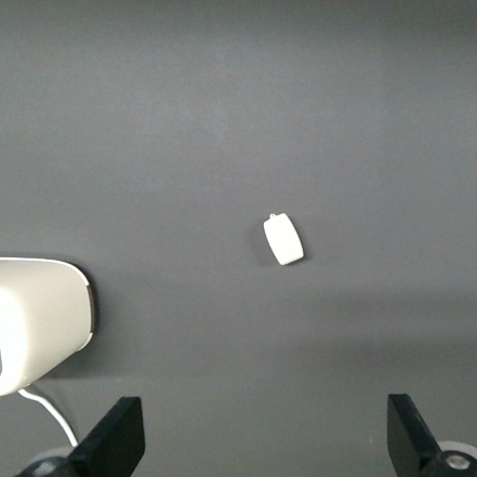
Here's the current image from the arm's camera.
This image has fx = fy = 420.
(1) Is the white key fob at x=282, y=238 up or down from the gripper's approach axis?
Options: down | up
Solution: up
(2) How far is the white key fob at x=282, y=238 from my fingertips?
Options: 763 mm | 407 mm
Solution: 407 mm
